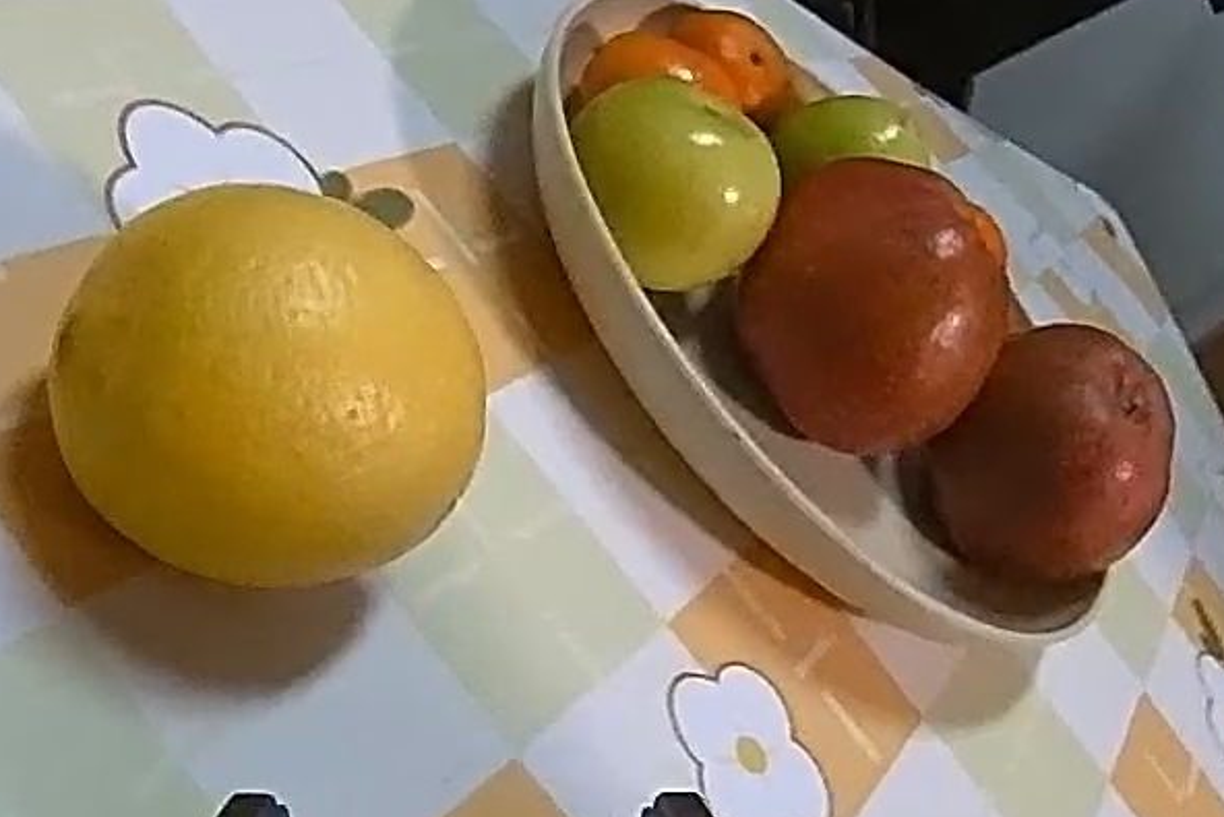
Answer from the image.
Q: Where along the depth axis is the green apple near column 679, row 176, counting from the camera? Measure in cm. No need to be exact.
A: I'd estimate 31cm.
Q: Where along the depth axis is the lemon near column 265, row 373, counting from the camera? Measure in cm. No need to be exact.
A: I'd estimate 19cm.
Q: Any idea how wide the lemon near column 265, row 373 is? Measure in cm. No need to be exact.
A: Close to 6cm.
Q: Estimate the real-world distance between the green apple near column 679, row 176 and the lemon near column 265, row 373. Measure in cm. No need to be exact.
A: Somewhere around 15cm.
